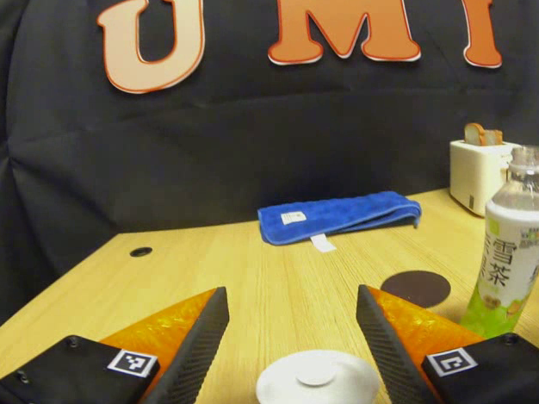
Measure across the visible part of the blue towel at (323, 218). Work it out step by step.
Actual size ≈ 36.1 cm
Edges: (260, 227), (420, 205)
Size in pixels = sqrt((420 - 260)^2 + (227 - 205)^2) = 162 px
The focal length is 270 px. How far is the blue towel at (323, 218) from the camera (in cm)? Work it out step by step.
Depth = focal length * actual size / size in pixels = 270 * 36.1 / 162 = 60.2 cm
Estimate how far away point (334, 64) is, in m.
0.576
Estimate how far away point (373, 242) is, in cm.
50.5
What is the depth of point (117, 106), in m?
0.551
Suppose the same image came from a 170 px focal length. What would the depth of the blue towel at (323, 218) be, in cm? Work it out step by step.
Depth = focal length * actual size / size in pixels = 170 * 36.1 / 162 = 37.9 cm
